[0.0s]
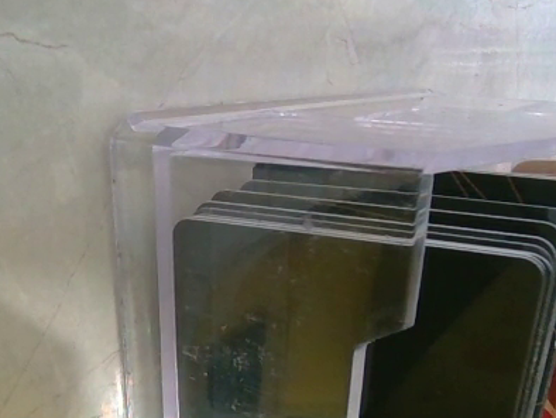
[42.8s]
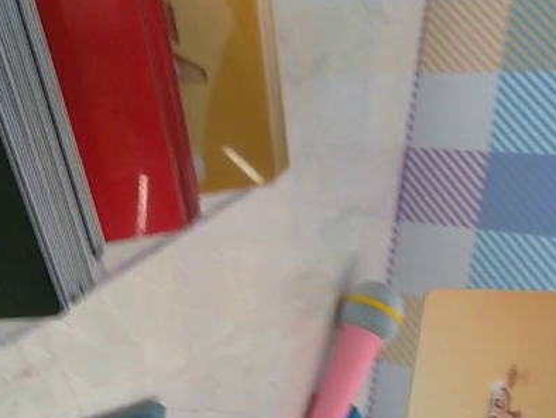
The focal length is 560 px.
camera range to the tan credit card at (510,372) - 125 millimeters.
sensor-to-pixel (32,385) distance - 191 millimeters.
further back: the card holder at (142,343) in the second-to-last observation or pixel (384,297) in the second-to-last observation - The card holder at (142,343) in the second-to-last observation.
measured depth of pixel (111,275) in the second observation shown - 225 millimeters.
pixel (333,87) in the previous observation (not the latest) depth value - 126 millimeters.
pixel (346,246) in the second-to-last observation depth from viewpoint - 80 millimeters.
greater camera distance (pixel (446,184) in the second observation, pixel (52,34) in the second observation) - Pixel (446,184) in the second observation.
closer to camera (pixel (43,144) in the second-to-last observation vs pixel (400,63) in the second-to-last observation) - Pixel (43,144) in the second-to-last observation.
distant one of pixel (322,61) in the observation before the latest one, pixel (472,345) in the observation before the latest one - Pixel (322,61) in the observation before the latest one.
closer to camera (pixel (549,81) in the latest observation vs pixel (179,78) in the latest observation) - Pixel (179,78) in the latest observation.
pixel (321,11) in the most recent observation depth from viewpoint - 385 millimeters.
